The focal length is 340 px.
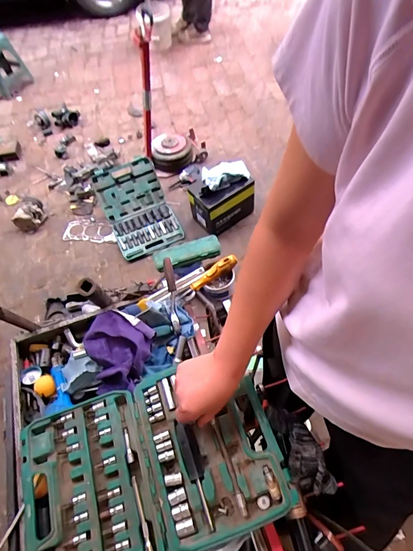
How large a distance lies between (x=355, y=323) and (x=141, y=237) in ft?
4.739

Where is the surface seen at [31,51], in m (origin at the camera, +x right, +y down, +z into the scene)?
(-1.080, -1.388, 2.119)

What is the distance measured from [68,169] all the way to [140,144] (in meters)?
0.436

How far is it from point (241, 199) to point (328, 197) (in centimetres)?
131.4

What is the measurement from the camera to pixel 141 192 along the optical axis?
1.667 meters

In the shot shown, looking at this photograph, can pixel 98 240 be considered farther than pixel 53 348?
Yes

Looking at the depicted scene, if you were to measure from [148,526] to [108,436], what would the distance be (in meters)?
0.139

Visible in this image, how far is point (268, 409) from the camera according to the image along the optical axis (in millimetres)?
564

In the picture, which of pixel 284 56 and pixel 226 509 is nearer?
pixel 284 56

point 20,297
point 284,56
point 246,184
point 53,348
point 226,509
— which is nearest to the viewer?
point 284,56

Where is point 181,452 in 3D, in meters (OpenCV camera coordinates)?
(-0.038, 0.271, 0.523)

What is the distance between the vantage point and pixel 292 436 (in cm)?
53.3

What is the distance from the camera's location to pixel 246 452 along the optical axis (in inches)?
19.88

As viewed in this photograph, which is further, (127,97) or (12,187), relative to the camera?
(127,97)

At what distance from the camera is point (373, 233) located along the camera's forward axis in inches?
8.23

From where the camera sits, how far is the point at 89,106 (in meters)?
2.036

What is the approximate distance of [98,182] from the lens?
63.55 inches

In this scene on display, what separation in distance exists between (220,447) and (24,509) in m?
0.308

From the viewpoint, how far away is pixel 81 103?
6.901ft

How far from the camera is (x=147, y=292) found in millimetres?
712

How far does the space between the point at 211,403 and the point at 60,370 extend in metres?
0.336

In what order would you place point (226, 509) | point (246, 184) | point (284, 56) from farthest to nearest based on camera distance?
1. point (246, 184)
2. point (226, 509)
3. point (284, 56)

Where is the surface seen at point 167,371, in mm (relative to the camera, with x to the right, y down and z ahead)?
(-67, 164, 581)
